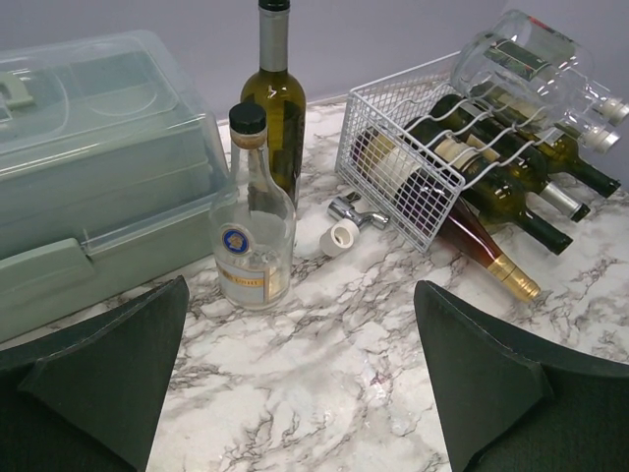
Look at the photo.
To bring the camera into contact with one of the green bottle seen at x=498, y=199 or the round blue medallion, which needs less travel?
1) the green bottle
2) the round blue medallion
2

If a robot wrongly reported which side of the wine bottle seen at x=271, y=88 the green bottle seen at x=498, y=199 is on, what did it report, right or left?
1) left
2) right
1

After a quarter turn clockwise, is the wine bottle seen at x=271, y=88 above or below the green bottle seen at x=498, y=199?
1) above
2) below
1

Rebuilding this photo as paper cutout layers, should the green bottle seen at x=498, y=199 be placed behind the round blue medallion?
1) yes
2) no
1

